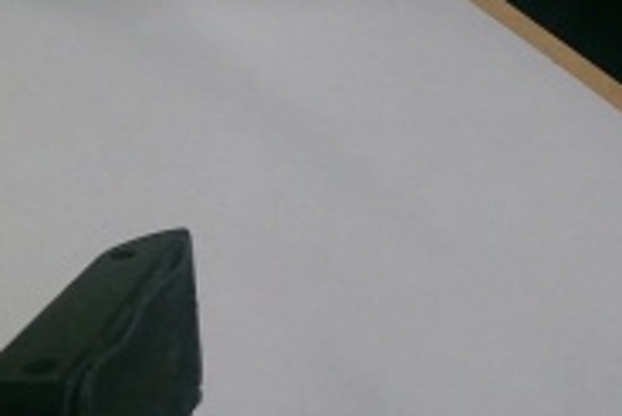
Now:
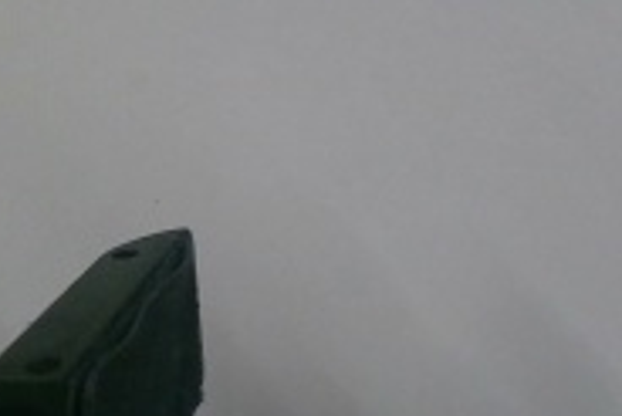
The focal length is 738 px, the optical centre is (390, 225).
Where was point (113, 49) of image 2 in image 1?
[11, 315]
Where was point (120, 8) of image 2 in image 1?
[20, 276]
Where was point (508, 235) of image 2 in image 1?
out of view
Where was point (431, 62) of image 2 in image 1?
[299, 310]
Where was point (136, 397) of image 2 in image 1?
on the gripper
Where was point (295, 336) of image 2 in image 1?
out of view
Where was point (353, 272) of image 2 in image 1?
out of view
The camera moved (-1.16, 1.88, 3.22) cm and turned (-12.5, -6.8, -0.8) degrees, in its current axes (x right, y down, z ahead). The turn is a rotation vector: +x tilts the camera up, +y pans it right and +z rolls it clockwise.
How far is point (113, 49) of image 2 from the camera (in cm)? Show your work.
Same point in image 1: (11, 315)
Lens distortion: small
Without the rotation = (11, 315) rotated by (12.5, 6.8, 0.8) degrees = (117, 148)
Parallax in y = 148 - 49 = 99 px
Pixels from centre = 148 - 225 = -77 px
Depth = (focal length * move down - pixels from centre * move ahead) / parallax = (738 * 1.88 - (-77) * 3.22) / 99 = (1387.44 - (-247.94)) / 99 = 1635.38 / 99 = 16.5 cm
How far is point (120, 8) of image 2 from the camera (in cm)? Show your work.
Same point in image 1: (20, 276)
Lens distortion: small
Without the rotation = (20, 276) rotated by (12.5, 6.8, 0.8) degrees = (122, 111)
Parallax in y = 111 - 8 = 103 px
Pixels from centre = 111 - 225 = -114 px
Depth = (focal length * move down - pixels from centre * move ahead) / parallax = (738 * 1.88 - (-114) * 3.22) / 103 = (1387.44 - (-367.08)) / 103 = 1754.52 / 103 = 17.0 cm
